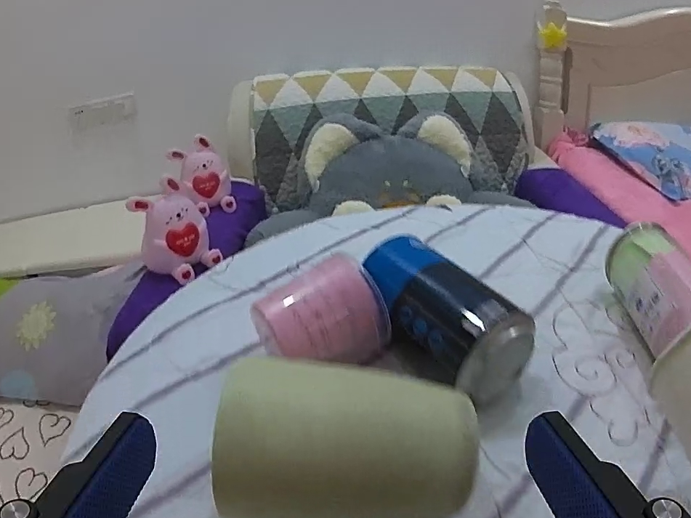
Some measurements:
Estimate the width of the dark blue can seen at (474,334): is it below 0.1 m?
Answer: Yes
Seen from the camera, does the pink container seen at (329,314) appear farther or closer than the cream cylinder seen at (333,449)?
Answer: farther
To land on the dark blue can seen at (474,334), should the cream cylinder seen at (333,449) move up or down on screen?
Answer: up
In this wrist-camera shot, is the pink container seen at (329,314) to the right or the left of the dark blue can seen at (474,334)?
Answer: left
